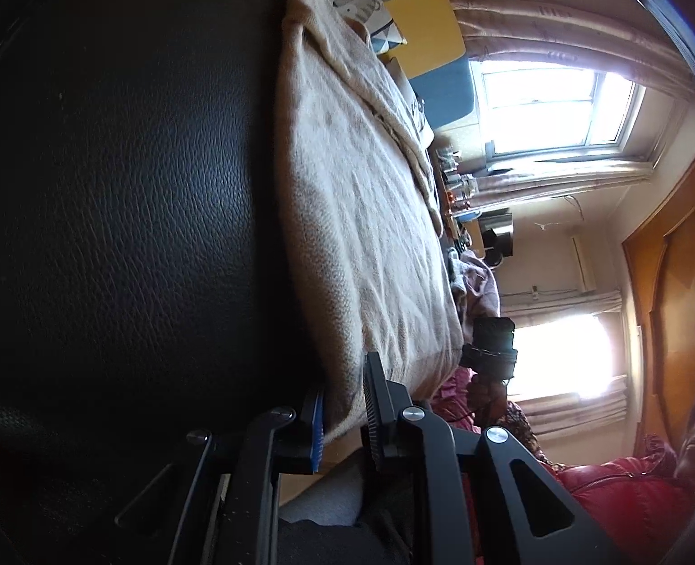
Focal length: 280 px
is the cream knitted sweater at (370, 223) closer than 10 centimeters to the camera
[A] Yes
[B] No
[B]
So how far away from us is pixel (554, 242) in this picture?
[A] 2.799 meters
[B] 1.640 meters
[A]
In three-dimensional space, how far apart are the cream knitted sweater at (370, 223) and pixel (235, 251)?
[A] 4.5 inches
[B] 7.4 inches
[A]
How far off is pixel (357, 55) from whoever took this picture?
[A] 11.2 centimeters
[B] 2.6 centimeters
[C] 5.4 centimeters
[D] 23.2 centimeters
[D]
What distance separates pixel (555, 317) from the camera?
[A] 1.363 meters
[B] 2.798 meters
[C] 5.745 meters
[B]
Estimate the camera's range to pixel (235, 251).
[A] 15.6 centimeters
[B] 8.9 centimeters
[B]
